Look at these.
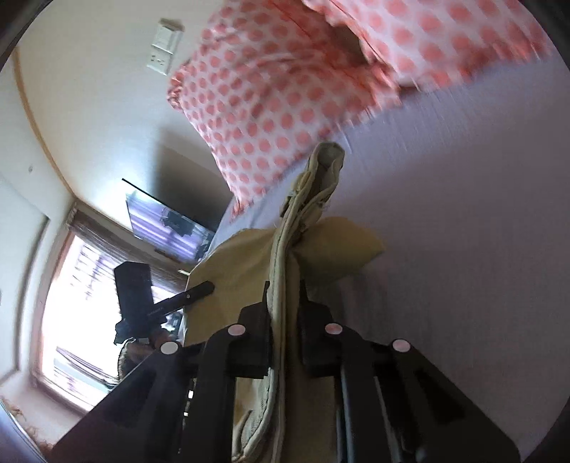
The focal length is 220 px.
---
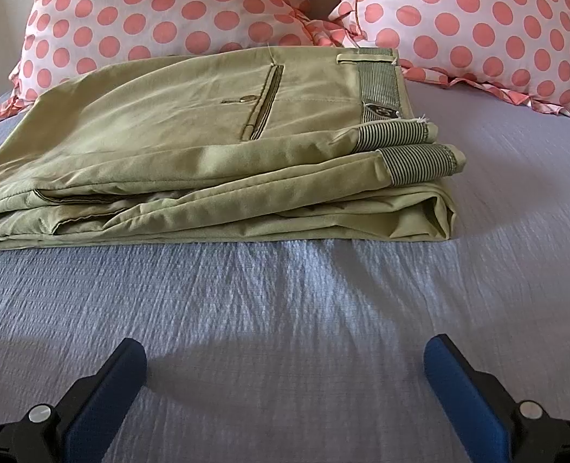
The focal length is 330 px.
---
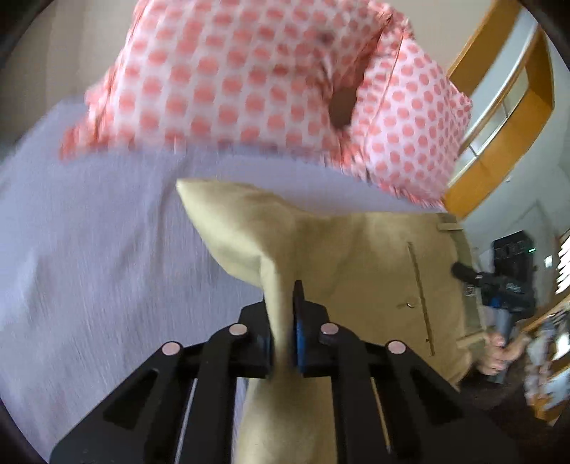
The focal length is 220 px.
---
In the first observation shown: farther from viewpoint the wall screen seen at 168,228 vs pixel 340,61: the wall screen seen at 168,228
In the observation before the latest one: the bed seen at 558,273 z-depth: 13.6 cm
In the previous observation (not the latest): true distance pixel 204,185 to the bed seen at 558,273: 18.8 cm
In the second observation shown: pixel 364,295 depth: 13.3 cm
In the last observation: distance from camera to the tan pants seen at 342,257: 18.5 cm
